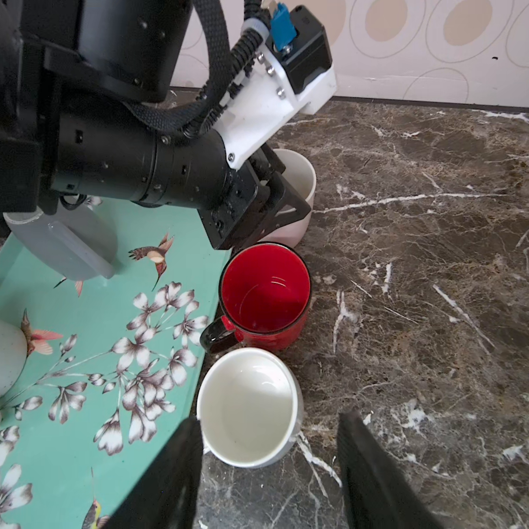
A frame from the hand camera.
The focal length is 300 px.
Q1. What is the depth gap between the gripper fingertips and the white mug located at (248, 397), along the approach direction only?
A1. I'd say 111 mm.

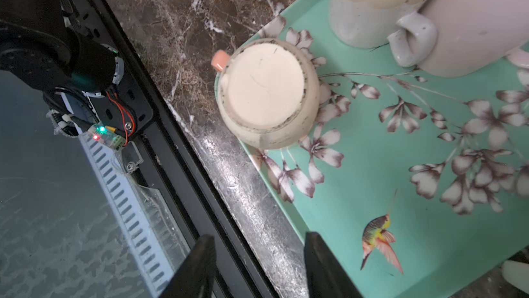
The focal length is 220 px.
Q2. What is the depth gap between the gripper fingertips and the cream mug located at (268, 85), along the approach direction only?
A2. I'd say 99 mm.

